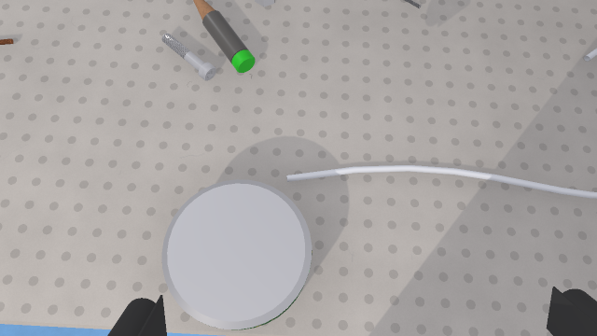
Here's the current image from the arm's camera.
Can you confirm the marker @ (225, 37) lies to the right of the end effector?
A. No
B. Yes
A
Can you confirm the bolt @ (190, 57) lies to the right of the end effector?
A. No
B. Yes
A
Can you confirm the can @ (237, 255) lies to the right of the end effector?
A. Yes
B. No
B
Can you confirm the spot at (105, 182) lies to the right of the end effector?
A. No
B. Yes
A
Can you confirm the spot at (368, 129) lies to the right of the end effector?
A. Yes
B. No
A
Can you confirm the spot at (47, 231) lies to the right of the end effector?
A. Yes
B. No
B
